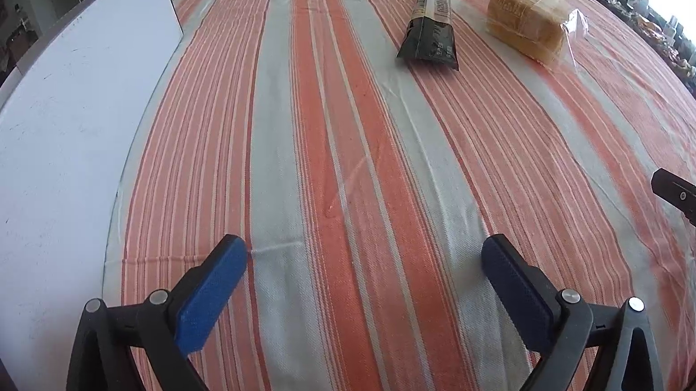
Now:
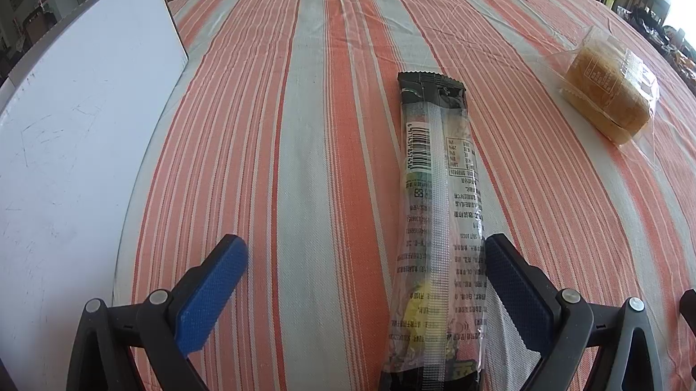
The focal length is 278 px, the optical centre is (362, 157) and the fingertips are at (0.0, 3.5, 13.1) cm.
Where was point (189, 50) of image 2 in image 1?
[183, 27]
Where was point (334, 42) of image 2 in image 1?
[298, 11]
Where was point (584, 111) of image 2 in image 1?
[506, 39]
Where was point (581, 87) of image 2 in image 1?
[498, 19]
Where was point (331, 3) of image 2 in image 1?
out of view
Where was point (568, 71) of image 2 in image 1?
[488, 10]
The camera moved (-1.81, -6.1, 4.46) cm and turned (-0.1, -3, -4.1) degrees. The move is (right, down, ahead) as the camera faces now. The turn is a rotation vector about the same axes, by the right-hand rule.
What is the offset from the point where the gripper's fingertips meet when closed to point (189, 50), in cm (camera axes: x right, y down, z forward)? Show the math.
Same point in image 1: (183, 27)
Lens distortion: too large to triangulate
Estimated depth ≈ 21.6 cm
Right of the camera ≈ -16.8 cm
Down from the camera ≈ -10.4 cm
From the fingertips = (right, down, depth) − fingertips = (-16.8, -10.4, 21.6) − (0.0, 3.5, 13.1) = (-16.8, -13.9, 8.5) cm
If I closed now, would that point be between the fingertips? no
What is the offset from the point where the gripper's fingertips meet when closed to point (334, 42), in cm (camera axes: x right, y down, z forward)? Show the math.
Same point in image 1: (298, 11)
Lens distortion: too large to triangulate
Estimated depth ≈ 20.5 cm
Right of the camera ≈ -2.2 cm
Down from the camera ≈ -9.1 cm
From the fingertips = (right, down, depth) − fingertips = (-2.2, -9.1, 20.5) − (0.0, 3.5, 13.1) = (-2.2, -12.6, 7.4) cm
If I closed now, would that point be between the fingertips? no
